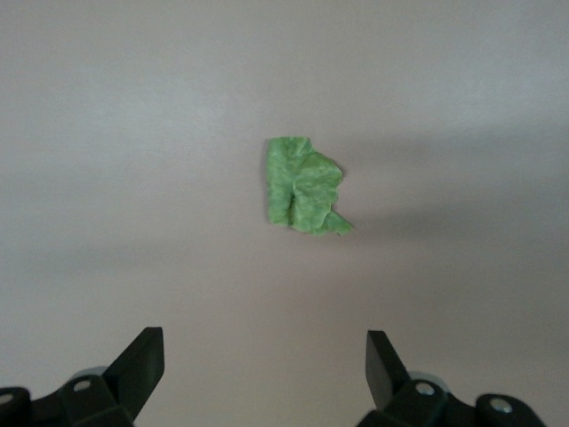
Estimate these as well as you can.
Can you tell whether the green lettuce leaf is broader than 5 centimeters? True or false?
true

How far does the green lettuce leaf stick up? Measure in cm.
1.9 centimeters

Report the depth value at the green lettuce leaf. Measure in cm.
39.1 centimeters

